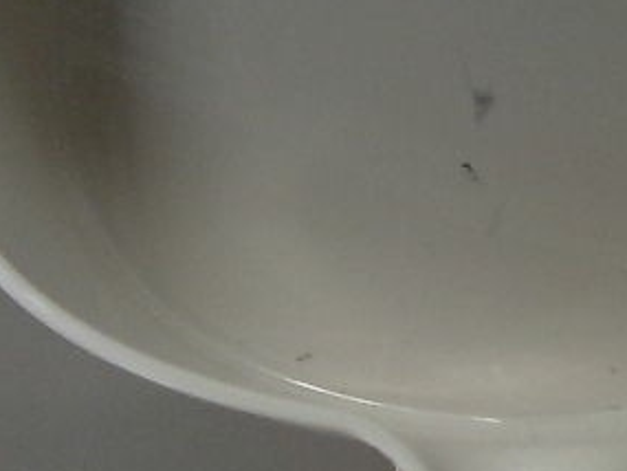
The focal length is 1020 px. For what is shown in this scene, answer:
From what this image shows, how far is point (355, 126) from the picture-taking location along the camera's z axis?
0.760 ft

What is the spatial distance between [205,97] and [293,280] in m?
0.048

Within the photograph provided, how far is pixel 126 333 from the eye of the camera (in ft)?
0.631

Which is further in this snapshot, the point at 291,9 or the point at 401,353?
the point at 291,9

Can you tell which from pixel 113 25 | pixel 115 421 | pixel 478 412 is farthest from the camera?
pixel 115 421

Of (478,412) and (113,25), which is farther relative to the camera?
(113,25)

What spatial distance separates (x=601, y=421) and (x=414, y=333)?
2.52 inches

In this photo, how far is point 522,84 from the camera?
227 mm

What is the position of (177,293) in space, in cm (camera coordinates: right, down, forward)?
(-2.8, 1.2, 22.0)

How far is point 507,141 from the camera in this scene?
22.5cm

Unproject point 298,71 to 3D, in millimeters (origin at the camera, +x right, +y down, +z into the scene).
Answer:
(-3, -37, 237)

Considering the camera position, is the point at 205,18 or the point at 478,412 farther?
the point at 205,18

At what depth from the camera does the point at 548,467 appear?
0.143m

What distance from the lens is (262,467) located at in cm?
52.3

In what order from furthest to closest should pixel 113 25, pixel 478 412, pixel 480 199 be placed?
1. pixel 113 25
2. pixel 480 199
3. pixel 478 412

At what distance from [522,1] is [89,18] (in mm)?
99

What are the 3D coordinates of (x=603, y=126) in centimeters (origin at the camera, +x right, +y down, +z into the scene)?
(6.4, -2.4, 22.3)

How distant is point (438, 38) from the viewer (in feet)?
0.762

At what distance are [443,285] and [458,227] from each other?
14mm

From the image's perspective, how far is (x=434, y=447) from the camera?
146 mm

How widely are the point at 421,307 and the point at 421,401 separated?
0.022 metres

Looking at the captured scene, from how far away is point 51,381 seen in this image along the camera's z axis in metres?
0.566

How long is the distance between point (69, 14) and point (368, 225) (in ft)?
0.277
